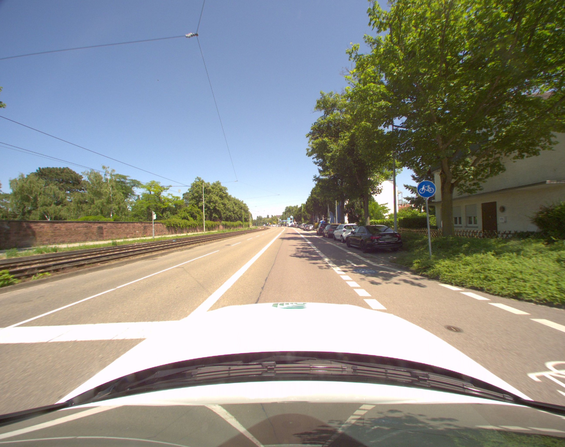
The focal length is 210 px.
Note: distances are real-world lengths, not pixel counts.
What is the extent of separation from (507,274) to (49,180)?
76.0 meters

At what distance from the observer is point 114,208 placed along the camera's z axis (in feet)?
134

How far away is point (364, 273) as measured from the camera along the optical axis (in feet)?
22.2

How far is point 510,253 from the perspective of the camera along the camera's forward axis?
5.94 meters

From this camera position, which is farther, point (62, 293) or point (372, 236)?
point (372, 236)

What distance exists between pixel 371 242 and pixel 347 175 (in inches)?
438

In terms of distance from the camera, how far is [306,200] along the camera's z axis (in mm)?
77852

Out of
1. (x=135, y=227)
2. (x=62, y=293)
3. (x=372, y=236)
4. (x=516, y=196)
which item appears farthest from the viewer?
(x=135, y=227)

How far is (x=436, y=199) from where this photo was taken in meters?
21.7

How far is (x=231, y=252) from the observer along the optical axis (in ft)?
40.1

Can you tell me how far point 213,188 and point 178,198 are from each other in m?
13.3

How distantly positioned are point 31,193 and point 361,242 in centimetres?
6022

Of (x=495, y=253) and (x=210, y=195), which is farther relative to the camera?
(x=210, y=195)

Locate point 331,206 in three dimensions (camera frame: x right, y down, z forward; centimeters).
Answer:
(984, -334, 4650)

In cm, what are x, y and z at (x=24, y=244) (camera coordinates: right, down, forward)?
(-2001, 164, 1612)

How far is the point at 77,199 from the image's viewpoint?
41742mm

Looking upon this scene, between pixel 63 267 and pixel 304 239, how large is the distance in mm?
16660

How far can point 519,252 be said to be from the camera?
5.82 metres

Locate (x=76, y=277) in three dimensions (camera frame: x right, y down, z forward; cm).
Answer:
(-733, 192, 739)

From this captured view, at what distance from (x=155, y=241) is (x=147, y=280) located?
19.0 meters

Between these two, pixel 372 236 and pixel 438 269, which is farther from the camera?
pixel 372 236

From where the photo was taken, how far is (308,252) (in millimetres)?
11617

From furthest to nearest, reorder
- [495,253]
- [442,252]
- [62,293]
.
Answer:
[442,252] → [495,253] → [62,293]
